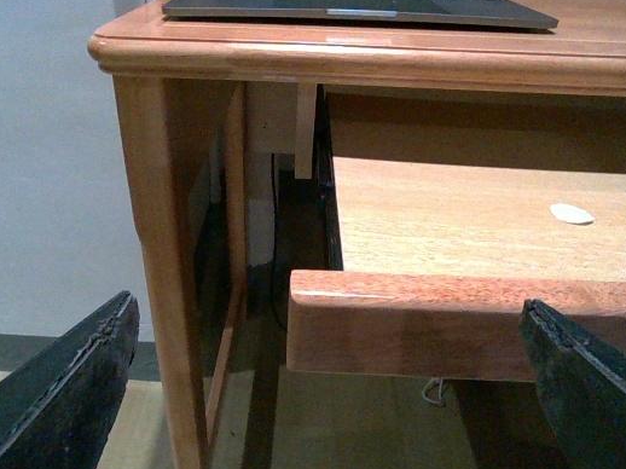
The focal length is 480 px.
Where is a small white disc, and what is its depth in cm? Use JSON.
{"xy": [573, 214], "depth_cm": 29.3}
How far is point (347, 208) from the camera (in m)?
0.29
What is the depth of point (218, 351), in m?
1.05
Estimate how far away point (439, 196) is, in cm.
30.6
